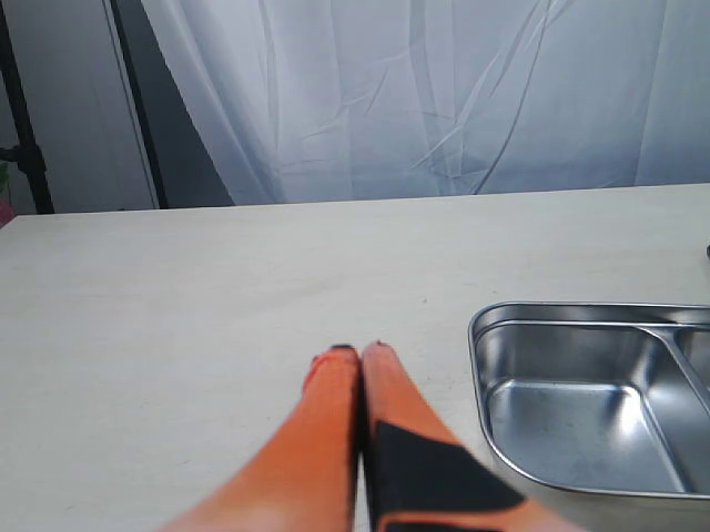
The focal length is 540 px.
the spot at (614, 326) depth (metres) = 0.367
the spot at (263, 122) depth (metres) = 0.755
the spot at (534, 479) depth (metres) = 0.252
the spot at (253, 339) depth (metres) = 0.453
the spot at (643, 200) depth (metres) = 0.662
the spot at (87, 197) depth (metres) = 1.095
